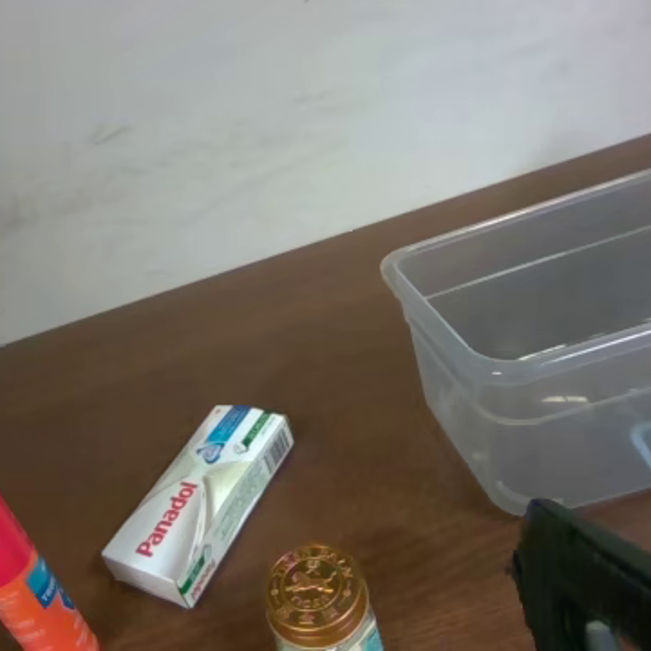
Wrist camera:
Question: Dragging the box located at (170, 543) to the left in the image: toward the centre or away from the centre?
Answer: away from the centre

Question: Which edge of the photo, left or right, is the container located at (608, 310) farther from?
Answer: left

